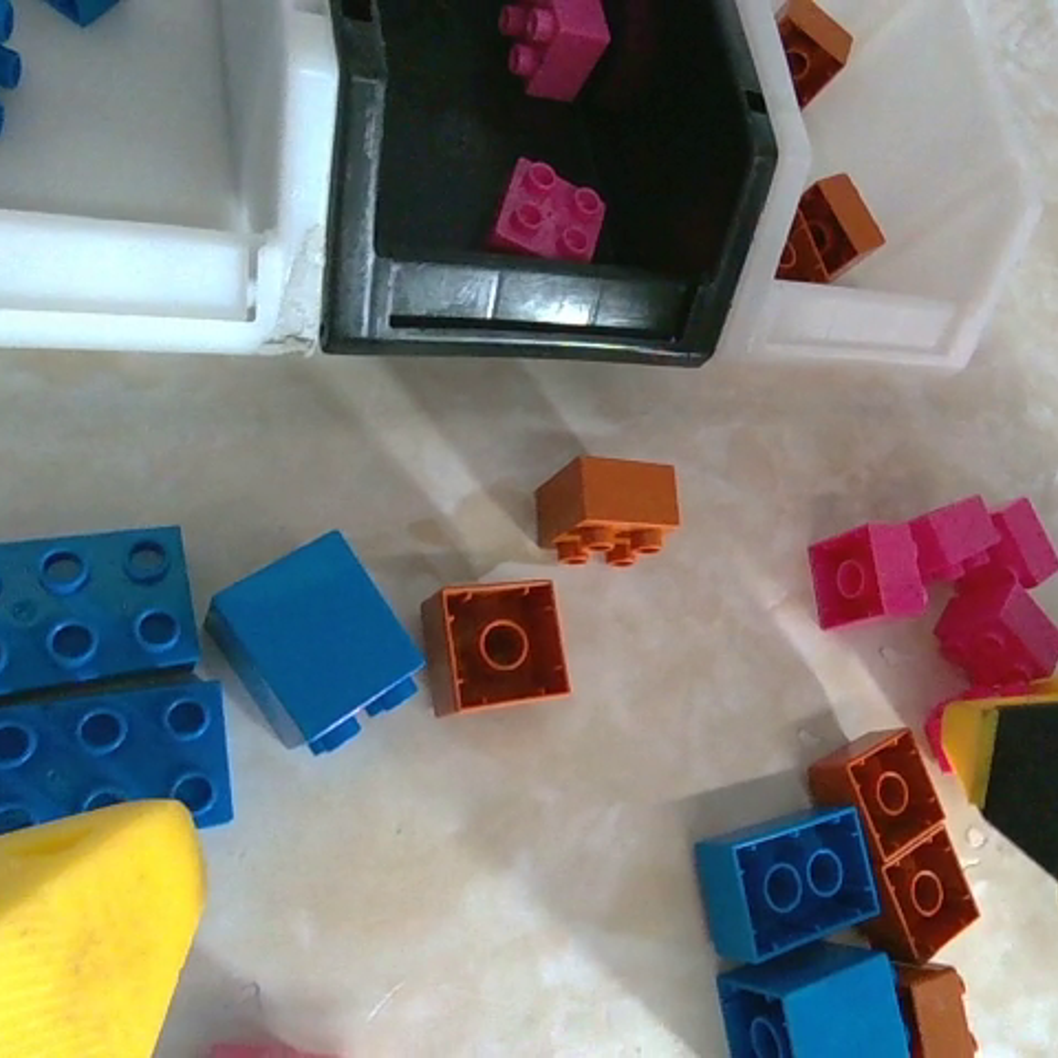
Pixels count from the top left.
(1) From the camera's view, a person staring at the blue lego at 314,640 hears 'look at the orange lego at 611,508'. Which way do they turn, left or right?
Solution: right
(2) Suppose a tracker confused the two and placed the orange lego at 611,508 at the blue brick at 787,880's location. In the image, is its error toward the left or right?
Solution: right
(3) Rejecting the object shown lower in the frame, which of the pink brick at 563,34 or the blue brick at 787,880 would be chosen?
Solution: the pink brick
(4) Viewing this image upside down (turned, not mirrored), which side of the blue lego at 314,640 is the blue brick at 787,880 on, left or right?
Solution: left
